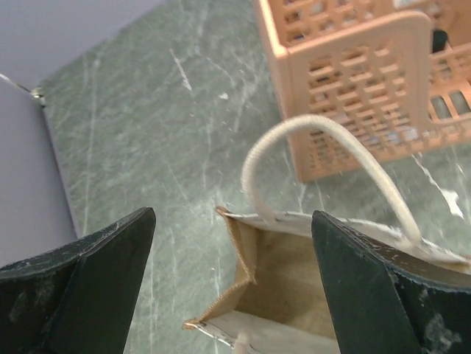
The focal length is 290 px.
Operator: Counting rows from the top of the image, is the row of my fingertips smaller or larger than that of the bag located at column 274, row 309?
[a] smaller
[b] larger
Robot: [a]
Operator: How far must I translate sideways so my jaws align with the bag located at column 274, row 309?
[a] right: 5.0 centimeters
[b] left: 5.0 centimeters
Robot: [a]
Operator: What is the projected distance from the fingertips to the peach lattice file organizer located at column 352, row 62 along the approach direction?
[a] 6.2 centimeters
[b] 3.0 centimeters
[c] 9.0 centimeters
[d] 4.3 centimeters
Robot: [c]
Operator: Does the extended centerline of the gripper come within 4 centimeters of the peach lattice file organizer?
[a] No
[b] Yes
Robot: [a]
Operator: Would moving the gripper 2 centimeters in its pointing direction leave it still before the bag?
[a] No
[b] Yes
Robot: [b]
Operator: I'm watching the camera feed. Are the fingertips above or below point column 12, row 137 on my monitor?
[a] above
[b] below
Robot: [b]
